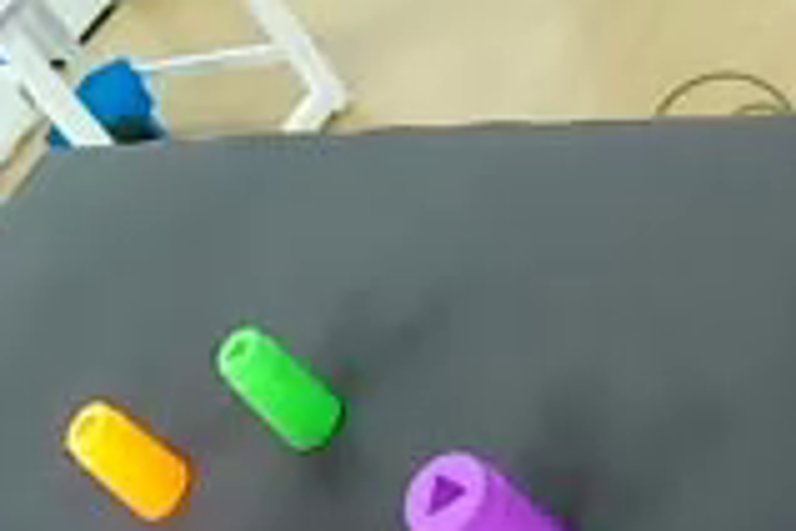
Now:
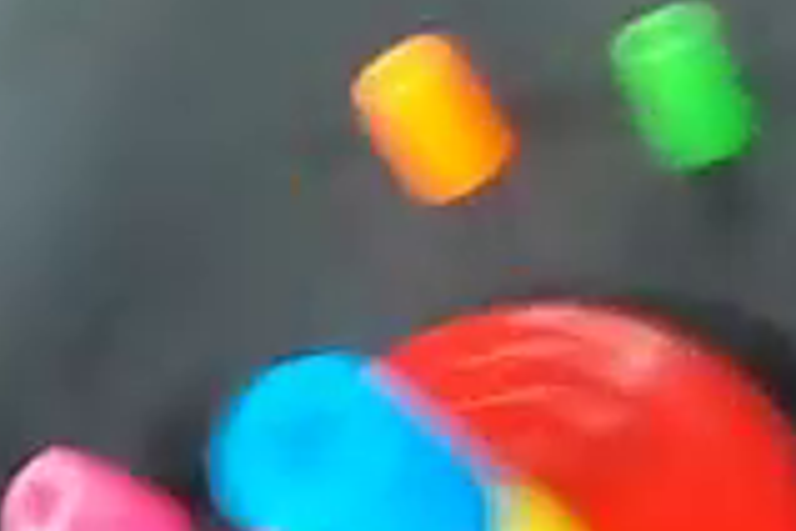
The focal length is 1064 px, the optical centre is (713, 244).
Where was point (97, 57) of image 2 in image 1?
out of view
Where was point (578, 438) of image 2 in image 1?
out of view
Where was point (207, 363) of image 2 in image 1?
out of view
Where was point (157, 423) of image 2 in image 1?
out of view
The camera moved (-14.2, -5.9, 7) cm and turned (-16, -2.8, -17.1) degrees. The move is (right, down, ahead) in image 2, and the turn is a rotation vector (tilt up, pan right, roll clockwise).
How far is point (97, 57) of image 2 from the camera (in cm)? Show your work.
Match in image 1: out of view, so can't triangulate
Estimated depth ≈ 48.3 cm
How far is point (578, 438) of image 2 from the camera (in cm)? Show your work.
Match in image 1: out of view, so can't triangulate
Estimated depth ≈ 28.8 cm
